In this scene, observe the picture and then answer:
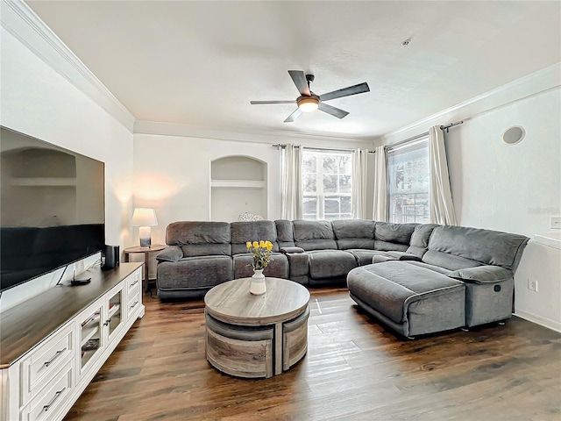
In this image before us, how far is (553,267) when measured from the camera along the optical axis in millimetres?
2641

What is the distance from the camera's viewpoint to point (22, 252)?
1.58 m

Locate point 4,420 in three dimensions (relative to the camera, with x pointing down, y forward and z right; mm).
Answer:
(950, 1126, -1247)

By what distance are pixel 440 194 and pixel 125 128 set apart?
504 centimetres

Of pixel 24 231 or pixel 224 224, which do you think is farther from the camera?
pixel 224 224

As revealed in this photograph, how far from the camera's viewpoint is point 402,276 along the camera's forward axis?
274 cm

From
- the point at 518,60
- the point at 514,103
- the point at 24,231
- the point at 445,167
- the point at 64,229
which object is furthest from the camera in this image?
the point at 445,167

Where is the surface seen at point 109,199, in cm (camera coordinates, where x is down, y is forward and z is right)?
(-15, 334, -230)

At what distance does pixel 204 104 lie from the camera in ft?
11.8

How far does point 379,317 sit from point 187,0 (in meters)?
3.23

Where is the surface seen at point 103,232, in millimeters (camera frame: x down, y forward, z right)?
(243, 2709, -1923)

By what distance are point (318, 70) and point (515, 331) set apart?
11.1ft

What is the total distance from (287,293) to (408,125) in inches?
157

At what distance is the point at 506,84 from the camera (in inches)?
119

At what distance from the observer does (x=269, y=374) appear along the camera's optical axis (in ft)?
6.11

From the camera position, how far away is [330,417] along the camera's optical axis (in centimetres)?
151

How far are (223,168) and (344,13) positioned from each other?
3717 millimetres

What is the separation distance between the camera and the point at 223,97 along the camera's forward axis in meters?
3.34

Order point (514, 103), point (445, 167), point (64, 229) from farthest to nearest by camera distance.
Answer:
point (445, 167), point (514, 103), point (64, 229)

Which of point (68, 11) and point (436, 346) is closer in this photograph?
point (68, 11)

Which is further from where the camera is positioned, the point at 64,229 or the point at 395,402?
the point at 64,229

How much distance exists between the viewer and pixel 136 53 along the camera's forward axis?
236 centimetres

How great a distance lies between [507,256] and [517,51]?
2038 millimetres
